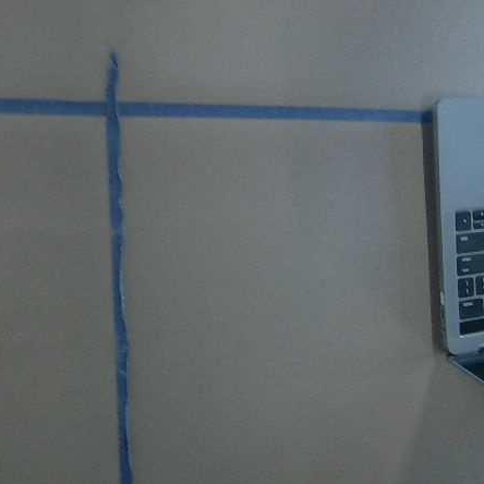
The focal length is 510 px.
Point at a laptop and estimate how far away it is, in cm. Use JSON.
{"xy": [476, 130], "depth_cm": 42.1}
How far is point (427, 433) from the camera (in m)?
0.425
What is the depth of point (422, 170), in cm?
41.6
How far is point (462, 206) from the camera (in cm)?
41.9
